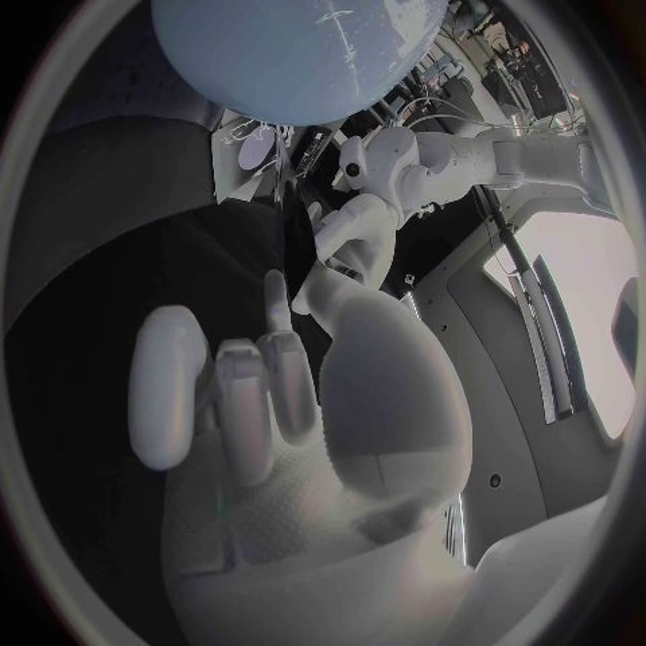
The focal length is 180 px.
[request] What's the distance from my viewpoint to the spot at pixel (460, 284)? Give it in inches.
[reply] In camera coordinates, the spot at pixel (460, 284) has a depth of 67.6 in.
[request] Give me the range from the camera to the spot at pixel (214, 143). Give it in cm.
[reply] The depth of the spot at pixel (214, 143) is 19.4 cm.
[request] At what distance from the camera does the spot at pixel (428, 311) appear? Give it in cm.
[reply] Relative to the camera, the spot at pixel (428, 311) sits at a depth of 207.9 cm.
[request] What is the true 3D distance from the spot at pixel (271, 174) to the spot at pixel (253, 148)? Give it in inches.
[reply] Measured point to point, the spot at pixel (271, 174) and the spot at pixel (253, 148) are 5.8 in apart.
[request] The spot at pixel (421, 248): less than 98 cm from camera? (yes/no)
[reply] No.
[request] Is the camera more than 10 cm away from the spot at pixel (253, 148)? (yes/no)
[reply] Yes.
